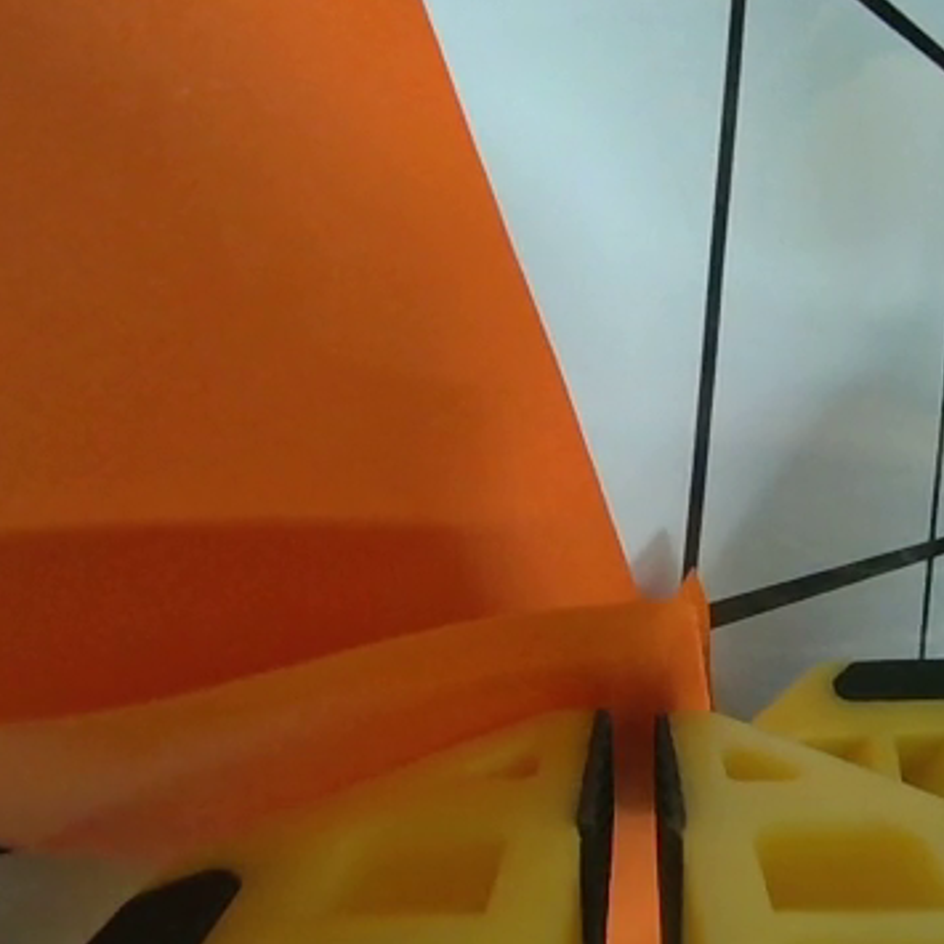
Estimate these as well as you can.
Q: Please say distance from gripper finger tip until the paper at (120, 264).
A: It's 5.9 cm.
